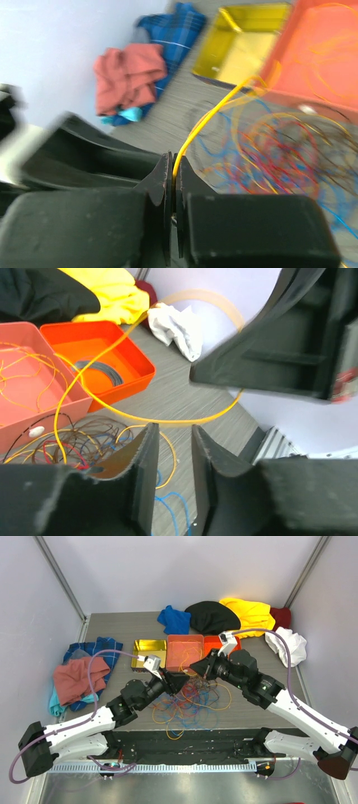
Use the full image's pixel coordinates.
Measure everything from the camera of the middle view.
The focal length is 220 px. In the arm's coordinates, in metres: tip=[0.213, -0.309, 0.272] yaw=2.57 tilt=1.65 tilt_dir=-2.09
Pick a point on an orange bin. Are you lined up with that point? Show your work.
Orange bin: at (134, 362)
Going straight down, the gripper lands at: (89, 528)
Offset right in the image ≈ 0.002 m
Offset up in the image ≈ 0.366 m
Image right, in the arm's axes = (cos(yaw), sin(yaw)) = (cos(2.57), sin(2.57)) = (-0.841, 0.541)
Image up, in the arm's axes = (-sin(yaw), cos(yaw)) = (-0.541, -0.841)
Move = offset right × image right + offset up × image up = 0.002 × (-0.841, 0.541) + 0.366 × (-0.541, -0.841) = (-0.200, -0.307) m
Target = tip + move = (0.213, -0.309) + (-0.200, -0.307) = (0.013, -0.616) m
Distance to move = √((-0.200)² + (-0.307)²) = 0.366 m
Lined up (within 0.02 m)? 0.366 ≥ 0.02, so no
